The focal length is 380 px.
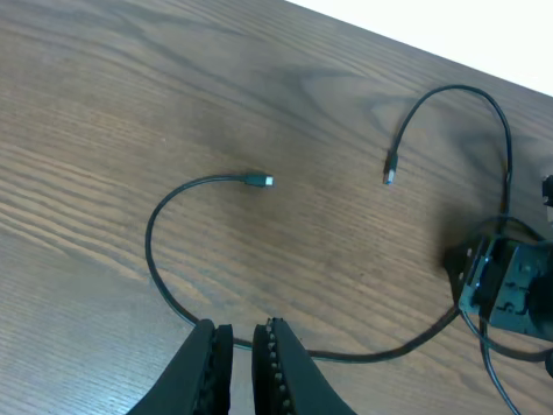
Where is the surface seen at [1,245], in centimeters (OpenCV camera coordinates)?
(-24.5, 3.4, 31.5)

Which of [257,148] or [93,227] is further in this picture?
[257,148]

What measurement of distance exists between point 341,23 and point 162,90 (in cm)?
22.6

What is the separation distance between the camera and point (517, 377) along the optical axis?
1.238 feet

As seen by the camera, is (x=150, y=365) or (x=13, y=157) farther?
(x=13, y=157)

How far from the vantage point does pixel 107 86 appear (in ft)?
1.229

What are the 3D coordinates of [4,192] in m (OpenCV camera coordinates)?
(-0.252, -0.014, 0.327)

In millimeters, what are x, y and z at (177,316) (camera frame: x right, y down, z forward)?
(-88, 97, 330)

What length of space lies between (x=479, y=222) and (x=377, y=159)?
0.407 ft

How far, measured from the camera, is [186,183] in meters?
0.364

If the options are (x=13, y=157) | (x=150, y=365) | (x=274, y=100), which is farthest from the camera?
(x=274, y=100)

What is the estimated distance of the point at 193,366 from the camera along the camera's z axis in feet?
0.222

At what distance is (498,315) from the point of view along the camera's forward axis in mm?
296

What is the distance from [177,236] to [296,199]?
122 millimetres

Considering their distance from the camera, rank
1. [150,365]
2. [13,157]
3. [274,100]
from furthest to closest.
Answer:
1. [274,100]
2. [13,157]
3. [150,365]

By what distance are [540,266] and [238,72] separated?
0.323 meters

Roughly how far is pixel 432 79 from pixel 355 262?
23.9cm

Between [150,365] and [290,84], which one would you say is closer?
[150,365]

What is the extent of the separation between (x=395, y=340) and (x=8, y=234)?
1.206ft

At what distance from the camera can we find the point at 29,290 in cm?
31.0

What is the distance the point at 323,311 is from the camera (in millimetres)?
357

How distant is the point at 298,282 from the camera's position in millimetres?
359

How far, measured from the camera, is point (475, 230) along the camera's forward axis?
41.1cm
